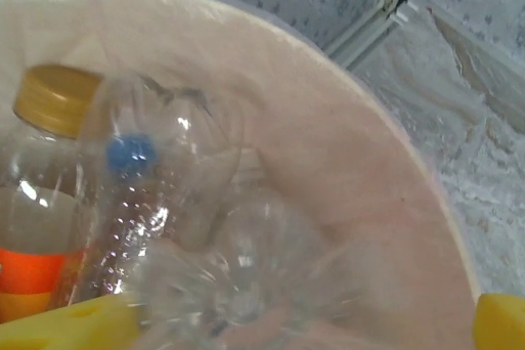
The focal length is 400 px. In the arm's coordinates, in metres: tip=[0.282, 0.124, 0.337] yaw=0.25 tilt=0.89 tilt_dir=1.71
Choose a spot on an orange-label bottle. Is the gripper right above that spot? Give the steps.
Orange-label bottle: pixel (16, 215)
Where the gripper would land: (261, 342)
Offset right in the image ≈ -0.121 m
Offset up in the image ≈ 0.047 m
Image right, in the arm's axes = (cos(yaw), sin(yaw)) = (cos(0.25), sin(0.25)) = (0.969, 0.247)
Image up, in the arm's axes = (-sin(yaw), cos(yaw)) = (-0.247, 0.969)
Move = offset right × image right + offset up × image up = -0.121 × (0.969, 0.247) + 0.047 × (-0.247, 0.969) = (-0.129, 0.016) m
Goal = tip + move = (0.282, 0.124) + (-0.129, 0.016) = (0.153, 0.140) m
Distance to move = √((-0.129)² + 0.016²) = 0.130 m
Lined up (within 0.02 m)? 0.130 ≥ 0.02, so no
